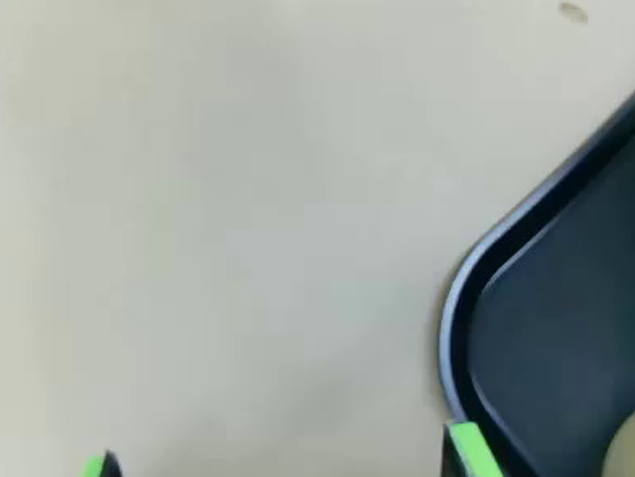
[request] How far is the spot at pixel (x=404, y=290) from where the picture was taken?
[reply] about 245mm
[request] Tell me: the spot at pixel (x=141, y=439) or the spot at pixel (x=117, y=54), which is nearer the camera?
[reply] the spot at pixel (x=141, y=439)
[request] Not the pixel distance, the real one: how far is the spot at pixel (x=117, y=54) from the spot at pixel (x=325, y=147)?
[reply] about 119mm
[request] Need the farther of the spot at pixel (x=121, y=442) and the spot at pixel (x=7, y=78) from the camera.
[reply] the spot at pixel (x=7, y=78)
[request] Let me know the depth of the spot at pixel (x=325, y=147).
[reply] about 259mm
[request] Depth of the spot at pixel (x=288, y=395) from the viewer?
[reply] about 240mm
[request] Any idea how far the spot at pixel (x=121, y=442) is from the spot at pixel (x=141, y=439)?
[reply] about 10mm
